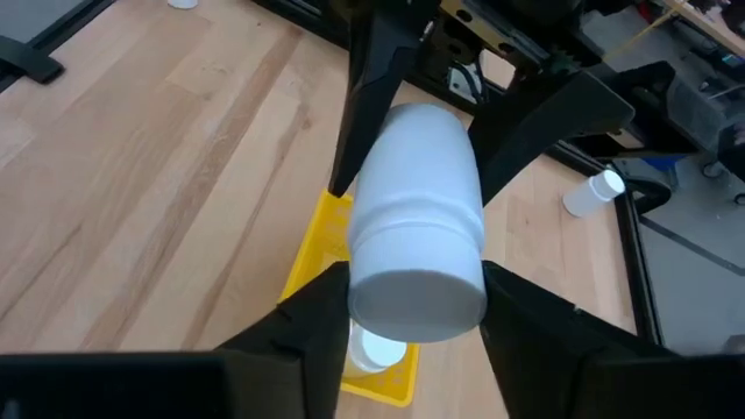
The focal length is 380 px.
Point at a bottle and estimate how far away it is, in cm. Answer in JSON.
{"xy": [603, 186], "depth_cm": 49.5}
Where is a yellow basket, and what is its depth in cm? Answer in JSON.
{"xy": [387, 388], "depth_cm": 27.6}
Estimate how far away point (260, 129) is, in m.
0.397
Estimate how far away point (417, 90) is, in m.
0.529
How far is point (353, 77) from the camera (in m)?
0.138
